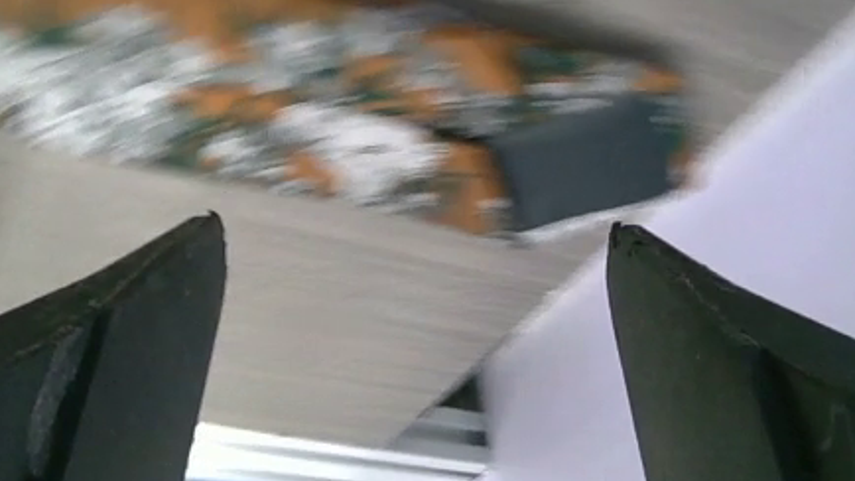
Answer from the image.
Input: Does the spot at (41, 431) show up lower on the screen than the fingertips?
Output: Yes.
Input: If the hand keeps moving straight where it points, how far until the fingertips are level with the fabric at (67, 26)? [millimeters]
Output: 49 mm.
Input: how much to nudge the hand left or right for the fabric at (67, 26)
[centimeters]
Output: Left 7.8 cm.
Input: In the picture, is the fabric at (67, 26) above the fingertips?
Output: Yes.
